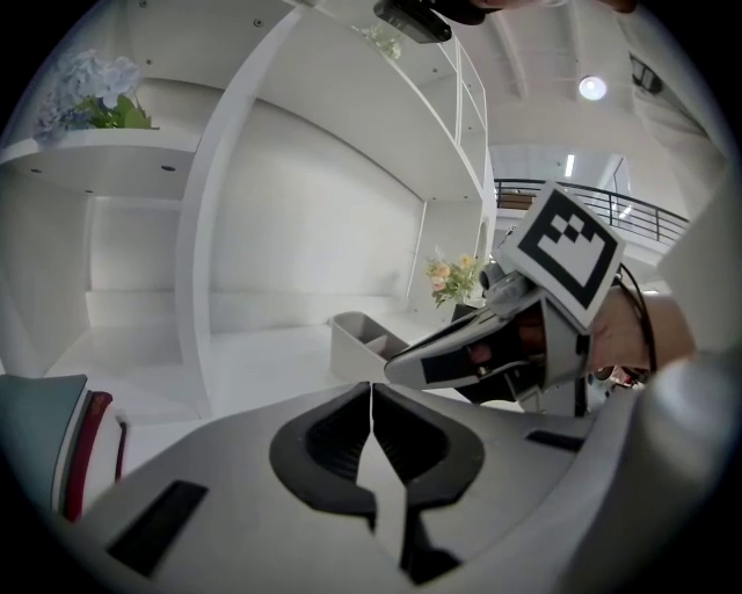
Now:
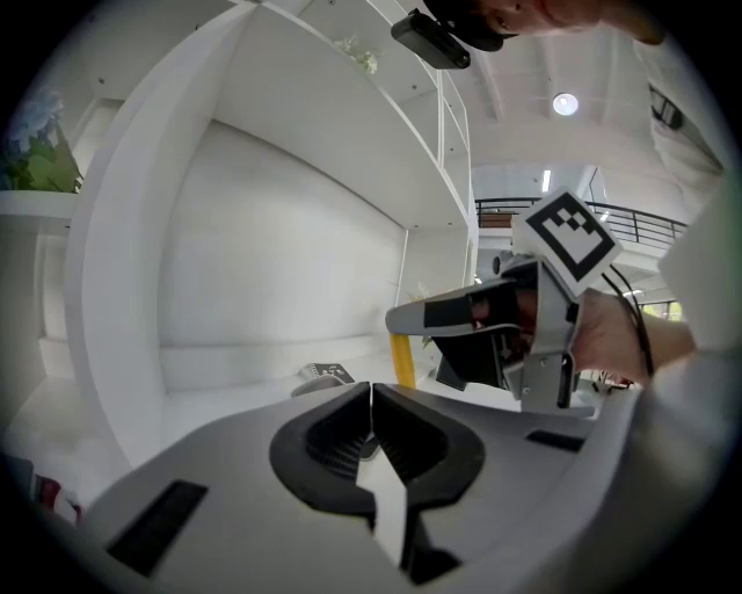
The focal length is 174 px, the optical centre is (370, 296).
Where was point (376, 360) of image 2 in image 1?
[393, 318]
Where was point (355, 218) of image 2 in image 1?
[378, 188]
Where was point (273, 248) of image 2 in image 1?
[308, 211]
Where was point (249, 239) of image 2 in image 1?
[289, 202]
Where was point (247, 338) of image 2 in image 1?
[284, 288]
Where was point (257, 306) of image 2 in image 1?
[294, 261]
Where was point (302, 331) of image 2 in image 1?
[330, 286]
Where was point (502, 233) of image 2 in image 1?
[519, 215]
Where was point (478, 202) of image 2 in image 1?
[498, 181]
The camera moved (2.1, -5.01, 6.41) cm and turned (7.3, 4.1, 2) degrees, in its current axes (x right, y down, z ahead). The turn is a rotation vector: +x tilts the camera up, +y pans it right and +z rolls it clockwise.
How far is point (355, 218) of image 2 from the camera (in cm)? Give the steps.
Same point in image 1: (378, 188)
Lens distortion: too large to triangulate
Depth by eye ≈ 49.3 cm
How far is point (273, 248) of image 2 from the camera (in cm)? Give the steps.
Same point in image 1: (308, 211)
Lens distortion: too large to triangulate
Depth by eye ≈ 33.7 cm
